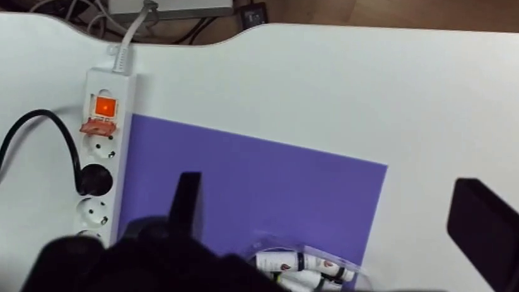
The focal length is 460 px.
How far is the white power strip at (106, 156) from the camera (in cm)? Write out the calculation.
Physical size ≈ 5.3 cm
Edge pixels: (79, 154), (126, 159)
Apparent size = √((126 - 79)² + (159 - 154)²) = 47 px
Depth = focal length × physical size / apparent size = 460 × 5.3 / 47 = 51.9 cm
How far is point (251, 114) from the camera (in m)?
0.562
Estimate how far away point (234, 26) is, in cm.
123.4
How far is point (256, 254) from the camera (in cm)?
58.8
